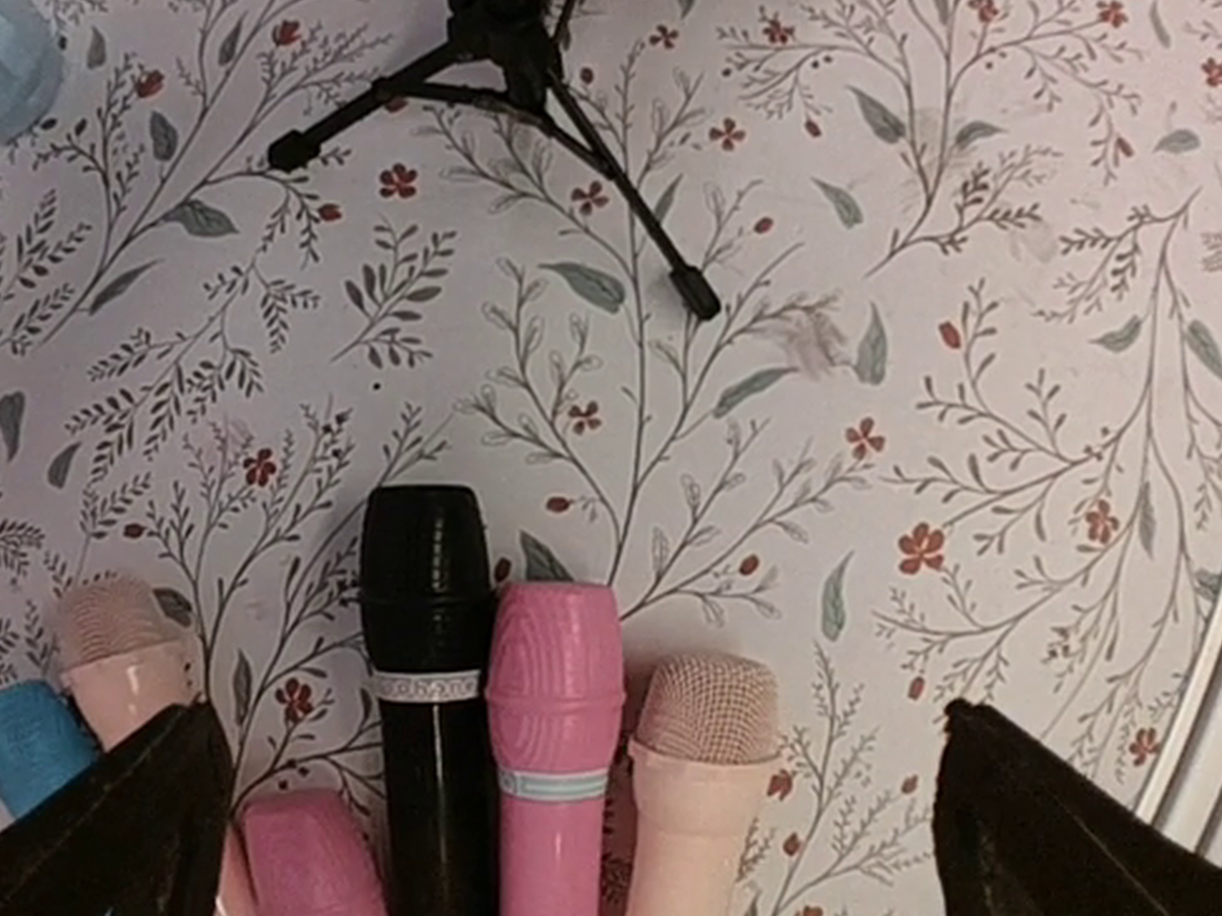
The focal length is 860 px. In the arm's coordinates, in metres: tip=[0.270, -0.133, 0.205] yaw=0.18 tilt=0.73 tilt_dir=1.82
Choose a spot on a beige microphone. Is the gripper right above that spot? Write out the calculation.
Beige microphone: at (126, 656)
Spot straight below the gripper: (614, 649)
Gap right in the image ≈ -0.169 m
Gap up in the image ≈ -0.012 m
Image right, in the arm's axes = (cos(yaw), sin(yaw)) = (cos(0.18), sin(0.18)) = (0.984, 0.179)
Image up, in the arm's axes = (-sin(yaw), cos(yaw)) = (-0.179, 0.984)
Move = gap right * image right + gap up * image up = -0.169 * (0.984, 0.179) + (-0.012) * (-0.179, 0.984) = (-0.164, -0.042) m
New position = tip + move = (0.270, -0.133) + (-0.164, -0.042) = (0.106, -0.175) m
Length of the move = sqrt((-0.164)^2 + (-0.042)^2) = 0.169 m
Lined up (within 0.02 m)? 0.169 >= 0.02, so no
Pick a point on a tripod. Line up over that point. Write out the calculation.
Tripod: at (500, 3)
Spot straight below the gripper: (614, 649)
Gap right in the image ≈ -0.031 m
Gap up in the image ≈ 0.199 m
Image right, in the arm's axes = (cos(yaw), sin(yaw)) = (cos(0.18), sin(0.18)) = (0.984, 0.179)
Image up, in the arm's axes = (-sin(yaw), cos(yaw)) = (-0.179, 0.984)
Move = gap right * image right + gap up * image up = -0.031 * (0.984, 0.179) + 0.199 * (-0.179, 0.984) = (-0.066, 0.190) m
New position = tip + move = (0.270, -0.133) + (-0.066, 0.190) = (0.204, 0.057) m
Length of the move = sqrt((-0.066)^2 + 0.190^2) = 0.201 m
Lined up already (within 0.02 m)? 0.201 >= 0.02, so no
